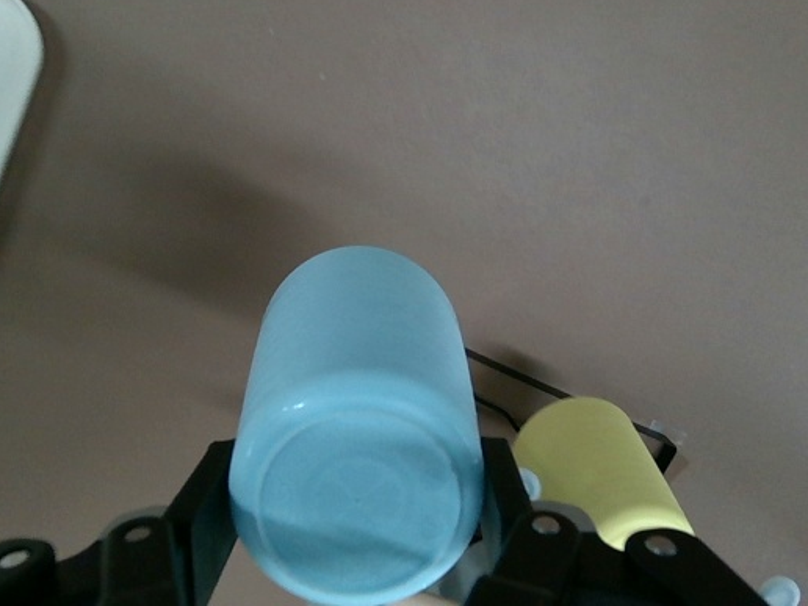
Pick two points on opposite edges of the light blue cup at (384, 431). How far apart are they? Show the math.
Actual size: about 5.3 cm
Edge pixels: (243, 405), (479, 450)
Size in pixels = sqrt((479 - 243)^2 + (450 - 405)^2) = 240 px
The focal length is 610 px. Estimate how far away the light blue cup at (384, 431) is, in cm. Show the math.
Depth = focal length * actual size / size in pixels = 610 * 5.3 / 240 = 13.5 cm
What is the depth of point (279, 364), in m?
0.14
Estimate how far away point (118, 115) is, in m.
0.35
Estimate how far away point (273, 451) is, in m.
0.12
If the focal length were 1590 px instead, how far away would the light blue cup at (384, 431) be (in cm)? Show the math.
Depth = focal length * actual size / size in pixels = 1590 * 5.3 / 240 = 35.1 cm
